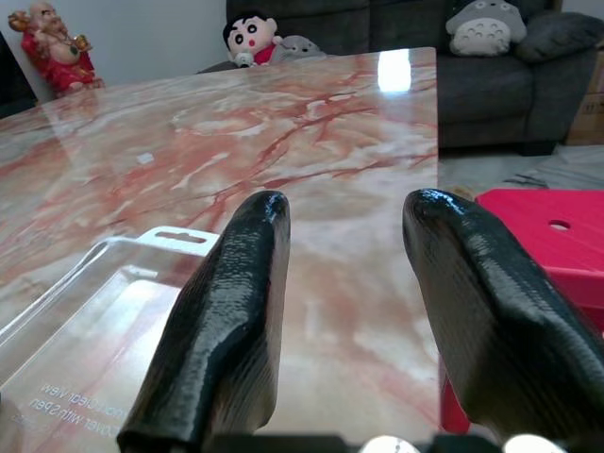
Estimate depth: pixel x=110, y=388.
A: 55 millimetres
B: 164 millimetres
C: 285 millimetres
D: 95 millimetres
B
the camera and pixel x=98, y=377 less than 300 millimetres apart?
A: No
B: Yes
B
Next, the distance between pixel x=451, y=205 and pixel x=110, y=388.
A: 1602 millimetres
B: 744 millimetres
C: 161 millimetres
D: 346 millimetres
C
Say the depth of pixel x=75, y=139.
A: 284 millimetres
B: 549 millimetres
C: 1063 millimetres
B
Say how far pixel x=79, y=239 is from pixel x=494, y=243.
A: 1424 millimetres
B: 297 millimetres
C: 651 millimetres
B
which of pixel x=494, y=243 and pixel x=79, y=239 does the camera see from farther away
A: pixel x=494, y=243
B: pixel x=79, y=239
B
